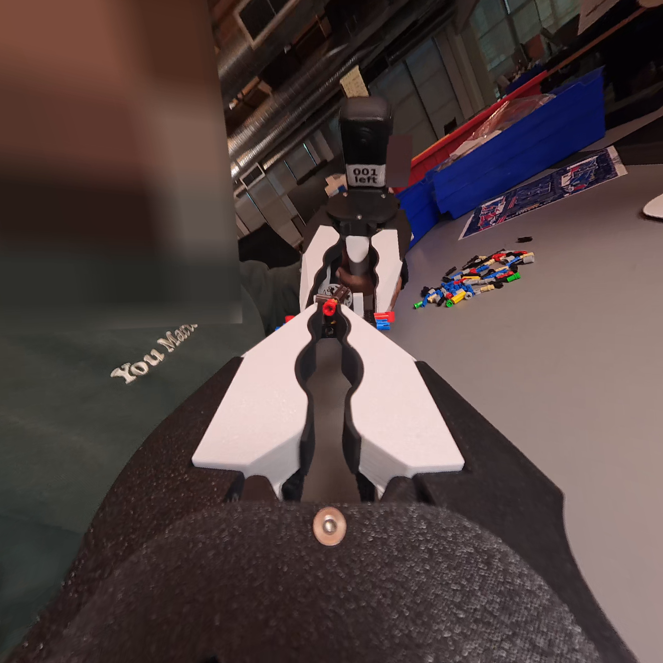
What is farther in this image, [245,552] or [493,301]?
[493,301]

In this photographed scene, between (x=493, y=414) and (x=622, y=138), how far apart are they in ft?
1.82

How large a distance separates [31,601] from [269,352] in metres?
0.25

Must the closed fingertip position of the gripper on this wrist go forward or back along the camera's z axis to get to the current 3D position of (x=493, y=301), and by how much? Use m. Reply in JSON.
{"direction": "forward", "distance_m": 0.124}

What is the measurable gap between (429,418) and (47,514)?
0.25 meters

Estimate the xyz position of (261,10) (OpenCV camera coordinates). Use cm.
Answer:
(-66.6, -305.6, 264.8)

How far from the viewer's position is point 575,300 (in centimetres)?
21.7

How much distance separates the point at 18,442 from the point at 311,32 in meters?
6.06

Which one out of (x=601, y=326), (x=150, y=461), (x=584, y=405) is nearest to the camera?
(x=150, y=461)

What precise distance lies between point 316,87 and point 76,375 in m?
6.11

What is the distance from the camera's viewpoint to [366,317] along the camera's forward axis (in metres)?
0.23

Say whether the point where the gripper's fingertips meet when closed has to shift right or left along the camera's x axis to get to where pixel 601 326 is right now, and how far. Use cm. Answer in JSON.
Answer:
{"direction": "right", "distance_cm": 18.0}

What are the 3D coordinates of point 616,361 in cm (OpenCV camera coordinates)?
(16.5, 1.7, 16.1)

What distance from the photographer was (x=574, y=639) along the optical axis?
0.125ft

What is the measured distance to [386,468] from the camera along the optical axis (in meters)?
0.07

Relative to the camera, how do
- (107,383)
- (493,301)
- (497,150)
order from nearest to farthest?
(107,383) → (493,301) → (497,150)

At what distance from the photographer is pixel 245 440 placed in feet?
0.23

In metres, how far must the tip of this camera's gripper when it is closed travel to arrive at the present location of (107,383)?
0.21

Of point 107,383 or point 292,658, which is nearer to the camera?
point 292,658

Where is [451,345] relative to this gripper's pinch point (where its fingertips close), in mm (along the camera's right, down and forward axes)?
(111, 27, 106)

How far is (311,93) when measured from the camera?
474.7 cm

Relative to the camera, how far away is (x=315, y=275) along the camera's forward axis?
0.24 metres

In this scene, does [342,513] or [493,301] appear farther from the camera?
[493,301]

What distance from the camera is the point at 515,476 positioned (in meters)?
0.06

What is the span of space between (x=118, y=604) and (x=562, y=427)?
190 mm

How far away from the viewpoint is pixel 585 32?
2295mm

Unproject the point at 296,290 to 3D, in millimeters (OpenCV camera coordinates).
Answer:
(-59, -68, 462)
